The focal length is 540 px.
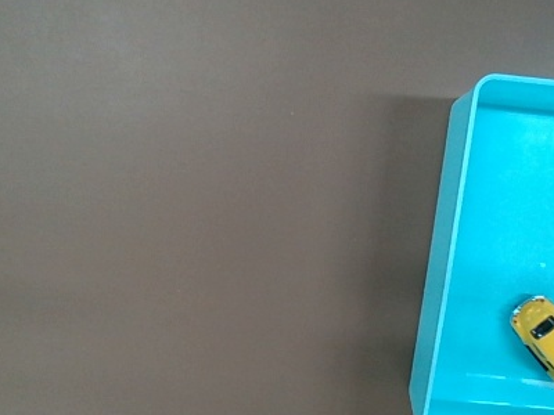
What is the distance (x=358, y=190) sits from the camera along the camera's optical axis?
511 millimetres

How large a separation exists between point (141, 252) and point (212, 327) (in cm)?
10.2

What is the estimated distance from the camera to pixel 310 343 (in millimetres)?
531

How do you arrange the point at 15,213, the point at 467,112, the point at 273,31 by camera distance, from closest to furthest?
1. the point at 467,112
2. the point at 273,31
3. the point at 15,213

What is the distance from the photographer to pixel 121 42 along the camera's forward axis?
0.508 meters

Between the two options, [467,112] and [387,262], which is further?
[387,262]

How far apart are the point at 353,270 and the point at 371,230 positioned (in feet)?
0.141

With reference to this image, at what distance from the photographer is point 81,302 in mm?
539

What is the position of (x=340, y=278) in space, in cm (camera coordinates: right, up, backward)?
(6.2, -7.0, -52.2)

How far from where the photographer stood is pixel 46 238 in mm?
534

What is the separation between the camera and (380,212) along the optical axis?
0.511m

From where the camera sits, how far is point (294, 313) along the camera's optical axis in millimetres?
528

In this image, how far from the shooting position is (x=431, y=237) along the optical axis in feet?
1.678

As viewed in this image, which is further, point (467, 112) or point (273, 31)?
point (273, 31)

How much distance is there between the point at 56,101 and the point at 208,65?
0.482 feet

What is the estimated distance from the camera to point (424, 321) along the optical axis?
48.7 centimetres

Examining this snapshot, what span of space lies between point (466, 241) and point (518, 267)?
0.060 meters

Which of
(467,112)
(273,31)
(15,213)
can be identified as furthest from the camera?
(15,213)

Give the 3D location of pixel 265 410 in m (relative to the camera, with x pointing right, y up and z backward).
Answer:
(-0.012, -0.211, -0.542)

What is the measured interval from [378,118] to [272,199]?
4.94 inches

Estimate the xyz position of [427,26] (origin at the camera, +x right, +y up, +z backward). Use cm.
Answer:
(13.6, 16.2, -49.0)
